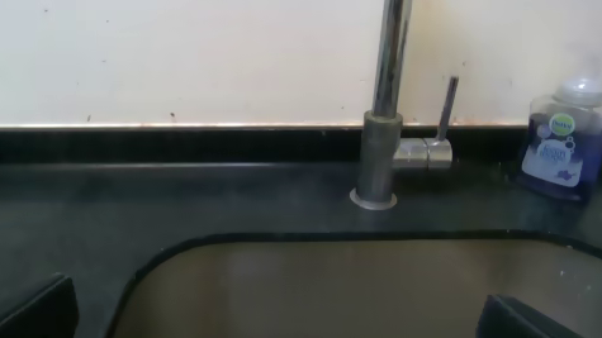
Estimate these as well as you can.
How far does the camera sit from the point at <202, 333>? Approx. 40.0 cm
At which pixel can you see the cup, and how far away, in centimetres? No cup in this image
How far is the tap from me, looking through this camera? Approx. 38.0 cm
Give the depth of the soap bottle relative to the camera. Approx. 44.4 cm
